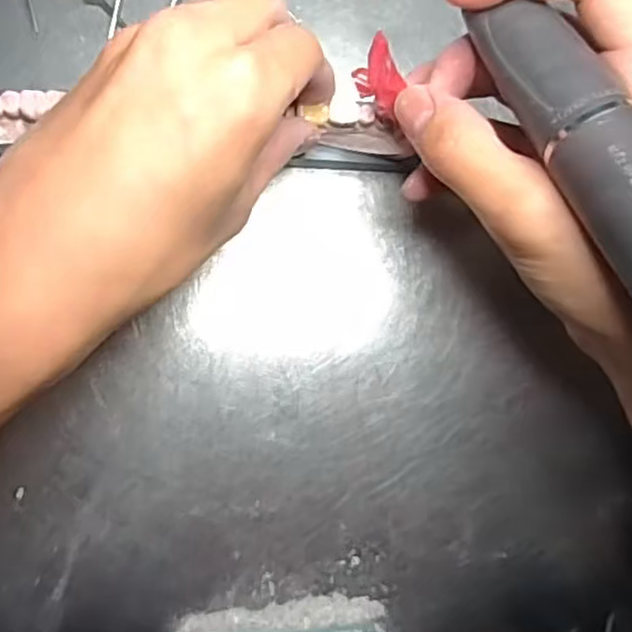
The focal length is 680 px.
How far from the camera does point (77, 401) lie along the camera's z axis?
253 mm

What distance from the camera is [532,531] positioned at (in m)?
0.280

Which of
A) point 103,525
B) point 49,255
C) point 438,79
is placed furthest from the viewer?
point 103,525

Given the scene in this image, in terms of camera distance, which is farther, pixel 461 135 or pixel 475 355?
pixel 475 355

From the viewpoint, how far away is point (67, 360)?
172 mm

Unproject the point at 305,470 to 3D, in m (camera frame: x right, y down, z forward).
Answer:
(-0.005, 0.058, 0.266)

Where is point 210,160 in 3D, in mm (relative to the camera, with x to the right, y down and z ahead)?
(-27, -40, 168)

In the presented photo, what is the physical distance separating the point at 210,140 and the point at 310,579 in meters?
0.174

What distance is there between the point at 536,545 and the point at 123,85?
0.228m

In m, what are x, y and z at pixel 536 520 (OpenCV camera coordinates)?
(0.084, 0.077, 0.281)

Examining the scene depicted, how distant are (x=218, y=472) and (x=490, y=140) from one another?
0.504ft

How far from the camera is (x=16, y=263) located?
0.524 feet

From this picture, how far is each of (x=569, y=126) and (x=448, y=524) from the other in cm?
16.1

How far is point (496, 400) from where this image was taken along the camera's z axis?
28.0 centimetres

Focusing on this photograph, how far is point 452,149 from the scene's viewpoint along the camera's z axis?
19.9cm

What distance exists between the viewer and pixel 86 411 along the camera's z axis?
254 millimetres

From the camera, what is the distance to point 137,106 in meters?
0.162

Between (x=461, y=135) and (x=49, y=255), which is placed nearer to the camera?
(x=49, y=255)

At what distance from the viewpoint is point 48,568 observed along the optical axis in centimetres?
25.2

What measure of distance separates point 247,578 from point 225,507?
0.027m

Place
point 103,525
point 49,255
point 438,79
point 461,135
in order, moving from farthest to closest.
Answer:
point 103,525
point 438,79
point 461,135
point 49,255

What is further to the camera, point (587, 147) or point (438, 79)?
point (438, 79)
